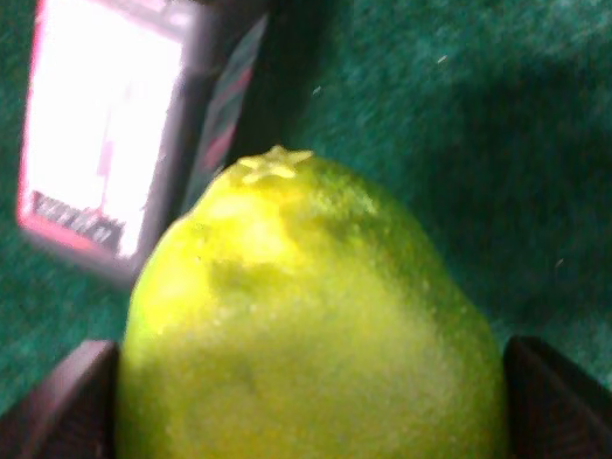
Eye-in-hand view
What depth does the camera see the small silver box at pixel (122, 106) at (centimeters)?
About 15.5 centimeters.

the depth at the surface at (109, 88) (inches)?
6.0 inches, roughly.

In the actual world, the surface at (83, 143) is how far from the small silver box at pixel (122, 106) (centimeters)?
It comes to 1.5 centimeters.

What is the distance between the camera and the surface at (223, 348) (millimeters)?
I'd say 91 millimeters.

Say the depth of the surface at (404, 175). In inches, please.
Roughly 7.7 inches from the viewpoint.

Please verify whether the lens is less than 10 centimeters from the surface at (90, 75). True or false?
False.

